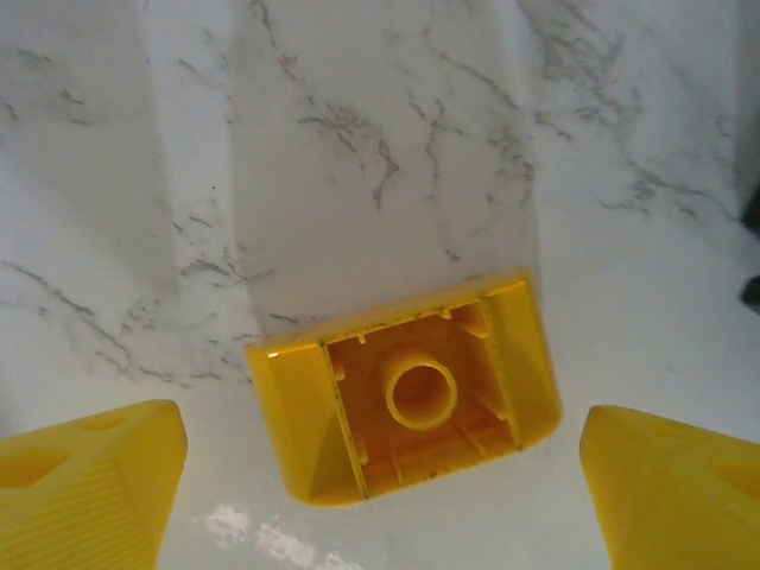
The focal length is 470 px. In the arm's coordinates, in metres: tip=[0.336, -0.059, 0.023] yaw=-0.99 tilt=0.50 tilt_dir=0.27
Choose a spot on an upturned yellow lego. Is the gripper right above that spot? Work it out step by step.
Upturned yellow lego: at (404, 405)
Where the gripper would land: (383, 427)
Gap right in the picture: about 0.003 m
Gap up in the picture: about 0.006 m
Picture right, in the arm's axes = (cos(yaw), sin(yaw)) = (cos(-0.99), sin(-0.99)) = (0.549, -0.836)
Picture up, in the arm's axes = (-sin(yaw), cos(yaw)) = (0.836, 0.549)
Move = gap right * picture right + gap up * picture up = 0.003 * (0.549, -0.836) + 0.006 * (0.836, 0.549) = (0.007, 0.001) m
Goal = tip + move = (0.336, -0.059) + (0.007, 0.001) = (0.343, -0.058) m
Distance to move = sqrt(0.007^2 + 0.001^2) = 0.007 m
Lined up (within 0.02 m)? 0.007 < 0.02, so yes
